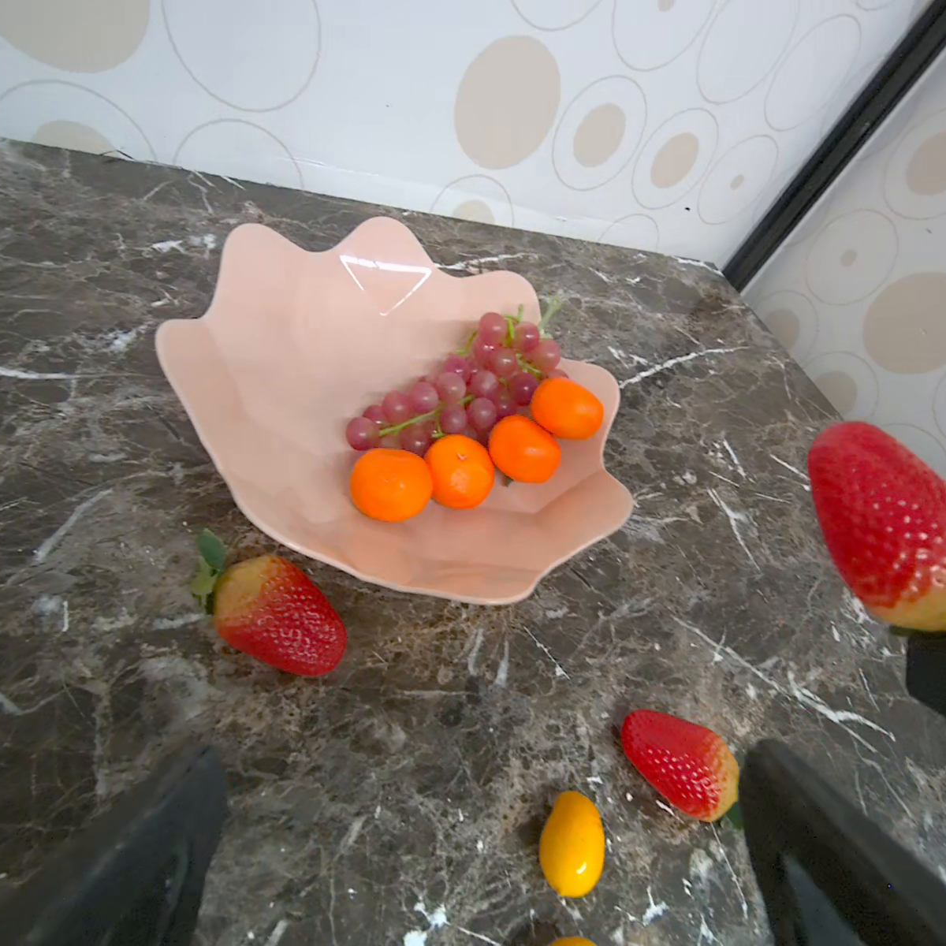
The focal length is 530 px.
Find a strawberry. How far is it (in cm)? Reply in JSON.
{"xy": [900, 525], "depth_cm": 14.5}
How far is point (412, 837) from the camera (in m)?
0.221
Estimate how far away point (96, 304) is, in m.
0.311
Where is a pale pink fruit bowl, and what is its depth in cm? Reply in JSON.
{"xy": [261, 368], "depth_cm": 29.3}
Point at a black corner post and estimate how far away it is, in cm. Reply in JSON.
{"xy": [851, 139], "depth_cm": 62.4}
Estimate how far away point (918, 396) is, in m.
0.604
